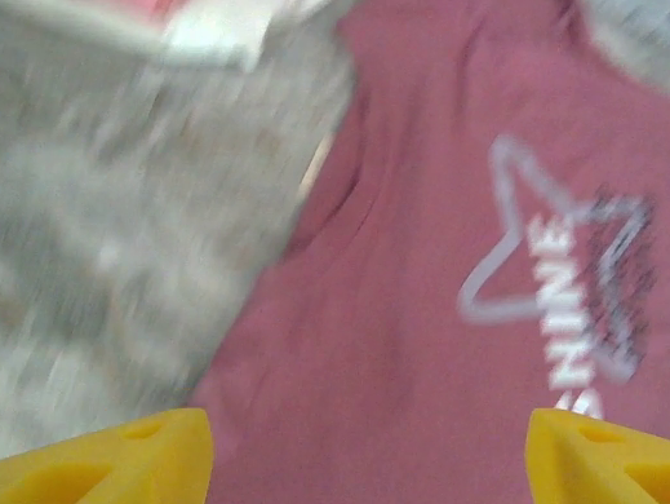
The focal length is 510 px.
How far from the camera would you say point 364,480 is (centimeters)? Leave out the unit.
26.3
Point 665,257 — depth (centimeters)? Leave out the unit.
36.9
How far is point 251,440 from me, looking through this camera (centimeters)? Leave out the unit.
25.5
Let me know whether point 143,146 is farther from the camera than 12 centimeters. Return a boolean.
True
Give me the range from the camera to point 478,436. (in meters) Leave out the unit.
0.287
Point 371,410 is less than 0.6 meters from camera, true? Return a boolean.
True
